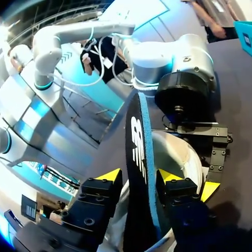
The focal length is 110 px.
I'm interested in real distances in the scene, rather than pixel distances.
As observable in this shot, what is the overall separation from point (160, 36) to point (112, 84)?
1.264 m

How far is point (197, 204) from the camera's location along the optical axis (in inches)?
1.96

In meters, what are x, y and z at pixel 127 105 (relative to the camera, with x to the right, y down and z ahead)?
(0.007, -0.095, 0.500)

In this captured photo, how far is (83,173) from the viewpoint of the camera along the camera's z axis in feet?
2.241

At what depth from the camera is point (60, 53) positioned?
0.972 ft

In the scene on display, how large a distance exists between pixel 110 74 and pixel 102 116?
1380 millimetres

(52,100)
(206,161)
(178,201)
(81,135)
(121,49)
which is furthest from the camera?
(81,135)

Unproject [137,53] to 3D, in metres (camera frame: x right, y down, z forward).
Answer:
(0.024, -0.179, 0.231)

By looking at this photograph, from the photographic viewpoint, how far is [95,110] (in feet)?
7.694

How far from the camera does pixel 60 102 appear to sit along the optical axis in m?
0.564

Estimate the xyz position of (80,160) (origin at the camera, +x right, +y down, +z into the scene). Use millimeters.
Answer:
(-301, 222, 653)

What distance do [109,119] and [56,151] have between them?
2.013m

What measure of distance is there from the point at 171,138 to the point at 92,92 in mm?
2425

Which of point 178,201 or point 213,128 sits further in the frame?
point 213,128

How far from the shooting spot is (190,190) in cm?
6.4

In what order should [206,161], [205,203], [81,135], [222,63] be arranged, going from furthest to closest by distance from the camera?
1. [81,135]
2. [222,63]
3. [206,161]
4. [205,203]

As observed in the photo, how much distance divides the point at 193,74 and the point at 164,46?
0.597ft

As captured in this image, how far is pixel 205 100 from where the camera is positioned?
3.82 inches

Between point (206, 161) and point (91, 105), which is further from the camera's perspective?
point (91, 105)

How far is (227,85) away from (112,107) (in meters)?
2.507

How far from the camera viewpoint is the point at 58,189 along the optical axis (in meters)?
1.650

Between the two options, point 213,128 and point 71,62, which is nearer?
point 213,128

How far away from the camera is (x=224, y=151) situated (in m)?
0.095
